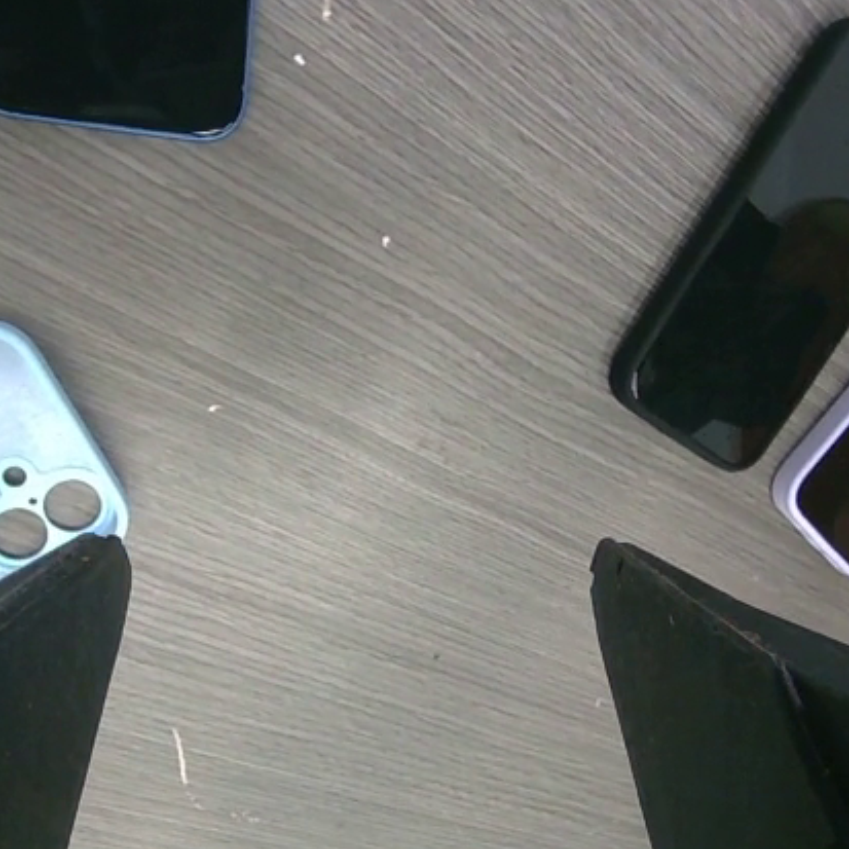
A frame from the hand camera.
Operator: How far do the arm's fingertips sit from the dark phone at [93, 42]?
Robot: 14.7 cm
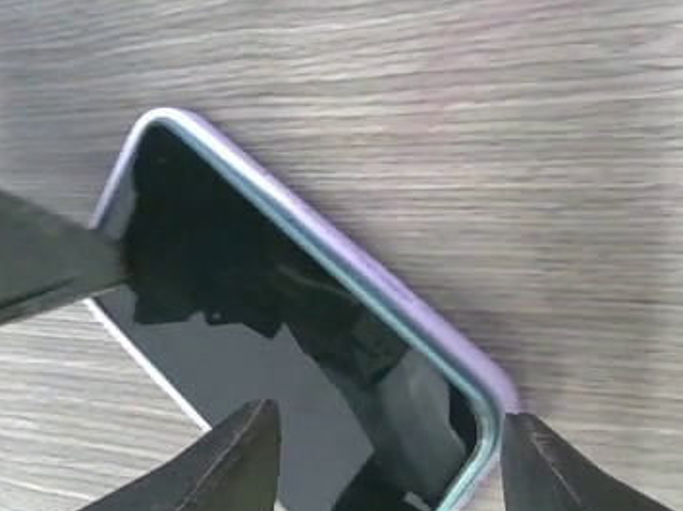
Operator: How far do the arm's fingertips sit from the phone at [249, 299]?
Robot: 8.6 cm
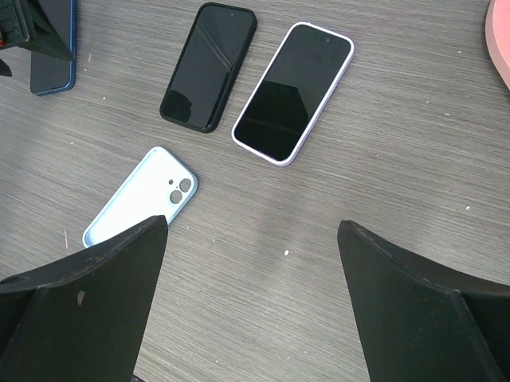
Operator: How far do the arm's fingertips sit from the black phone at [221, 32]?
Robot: 29.3 cm
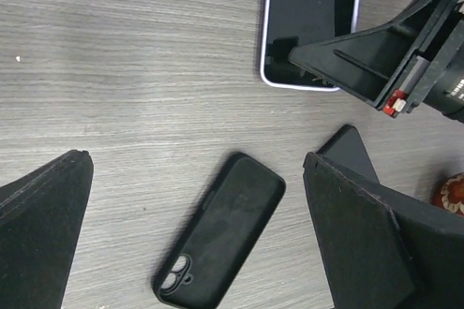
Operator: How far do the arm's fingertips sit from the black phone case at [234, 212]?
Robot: 21.4 cm
